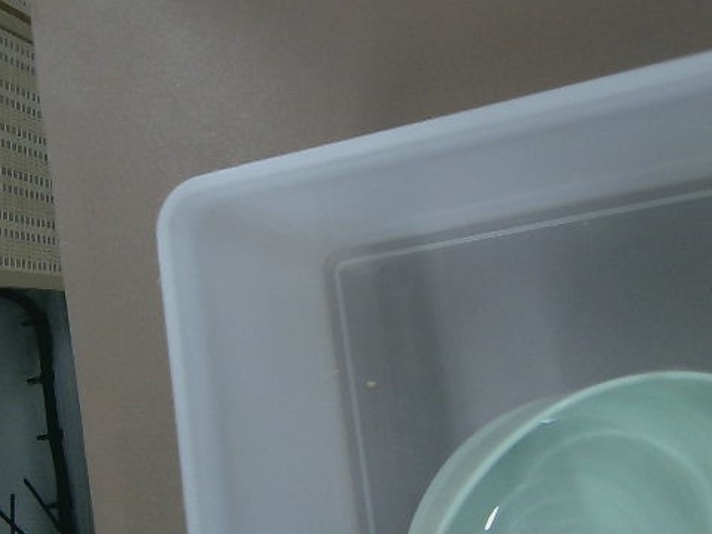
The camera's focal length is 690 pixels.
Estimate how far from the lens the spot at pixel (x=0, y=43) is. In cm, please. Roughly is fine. 99 cm
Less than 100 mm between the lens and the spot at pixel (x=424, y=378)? no
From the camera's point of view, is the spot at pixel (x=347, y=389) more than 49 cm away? no
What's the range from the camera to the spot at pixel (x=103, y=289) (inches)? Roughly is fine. 13 in
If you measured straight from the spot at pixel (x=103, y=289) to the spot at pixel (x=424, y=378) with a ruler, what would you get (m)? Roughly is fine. 0.16 m
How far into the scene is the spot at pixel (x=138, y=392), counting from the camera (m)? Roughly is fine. 0.31 m
